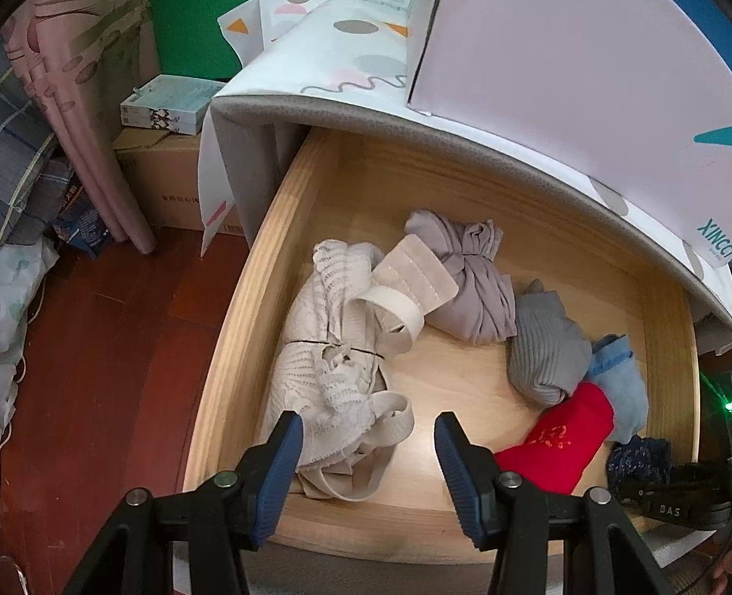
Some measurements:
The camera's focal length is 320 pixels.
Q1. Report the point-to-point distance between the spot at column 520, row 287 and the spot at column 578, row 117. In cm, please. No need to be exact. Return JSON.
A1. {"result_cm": 18}

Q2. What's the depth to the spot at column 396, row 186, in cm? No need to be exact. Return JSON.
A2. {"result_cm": 29}

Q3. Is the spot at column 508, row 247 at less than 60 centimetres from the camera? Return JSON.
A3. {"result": true}

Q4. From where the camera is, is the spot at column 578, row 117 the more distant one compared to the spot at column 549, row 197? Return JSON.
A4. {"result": false}

